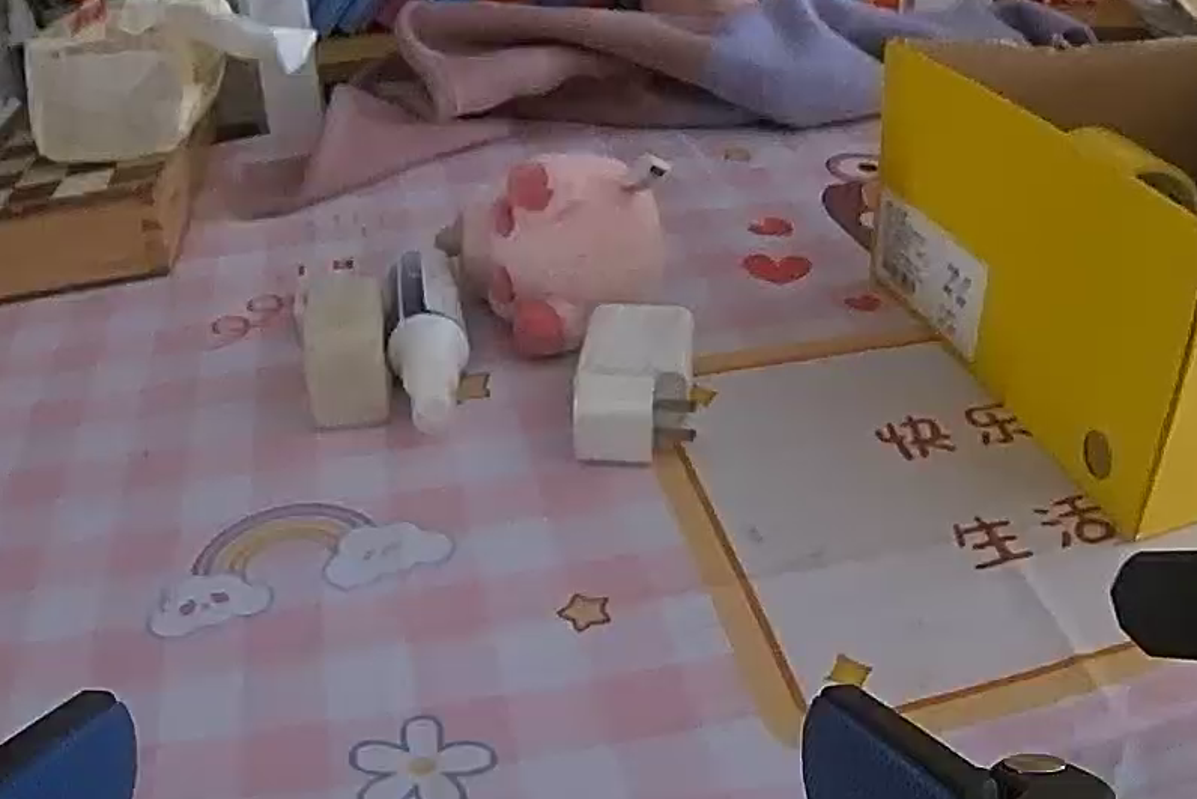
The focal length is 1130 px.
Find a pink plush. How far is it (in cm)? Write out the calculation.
Location: (564, 236)
Opposite edges: (460, 255), (663, 255)
Size in pixels = 663 - 460 = 203 px
True size ≈ 9.0 cm
Depth = focal length * true size / size in pixels = 1130 * 9.0 / 203 = 50.1 cm
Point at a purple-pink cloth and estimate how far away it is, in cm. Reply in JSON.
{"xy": [790, 60], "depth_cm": 66.9}
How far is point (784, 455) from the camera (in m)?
0.41
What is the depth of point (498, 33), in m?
0.69
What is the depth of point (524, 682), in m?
0.33
